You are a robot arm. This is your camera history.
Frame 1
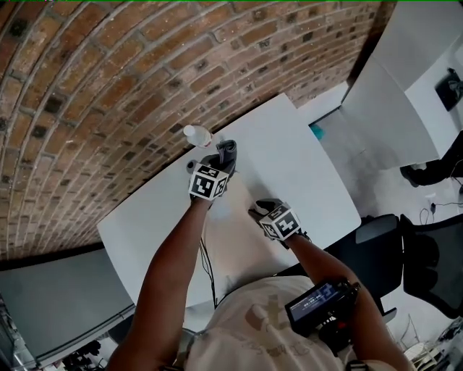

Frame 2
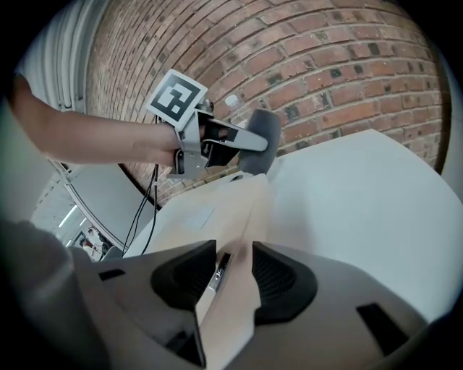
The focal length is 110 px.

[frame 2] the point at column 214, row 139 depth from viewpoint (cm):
16
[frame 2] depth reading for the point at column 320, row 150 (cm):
24
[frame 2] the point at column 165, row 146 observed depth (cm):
14
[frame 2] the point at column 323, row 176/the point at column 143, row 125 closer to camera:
point at column 143, row 125
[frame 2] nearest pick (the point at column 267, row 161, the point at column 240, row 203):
point at column 240, row 203
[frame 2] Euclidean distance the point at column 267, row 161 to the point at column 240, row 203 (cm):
10
